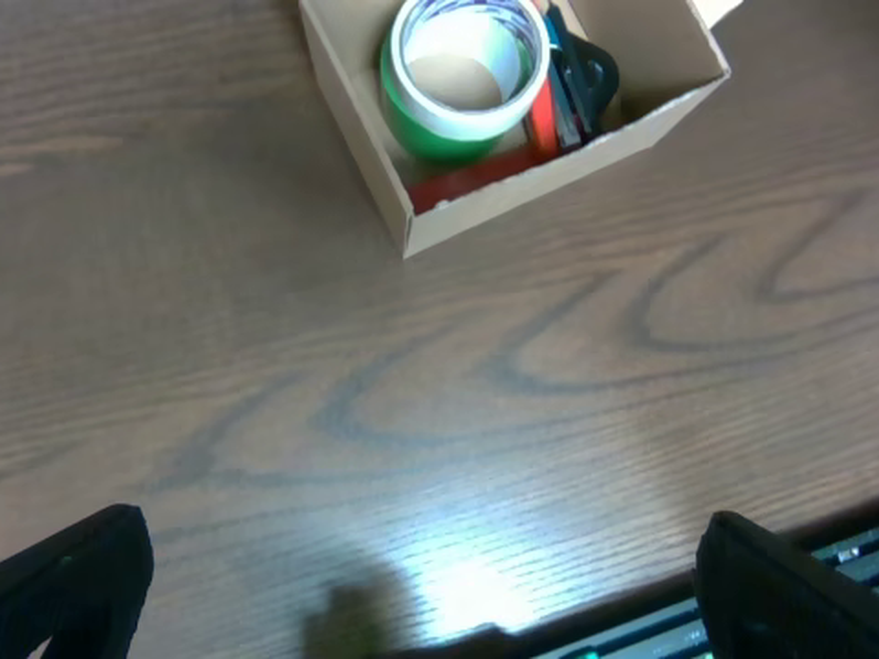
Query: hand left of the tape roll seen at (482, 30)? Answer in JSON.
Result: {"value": true}
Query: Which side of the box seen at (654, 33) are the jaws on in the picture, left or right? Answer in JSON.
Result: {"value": "left"}
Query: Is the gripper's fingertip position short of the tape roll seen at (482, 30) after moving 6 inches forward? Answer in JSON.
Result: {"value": true}
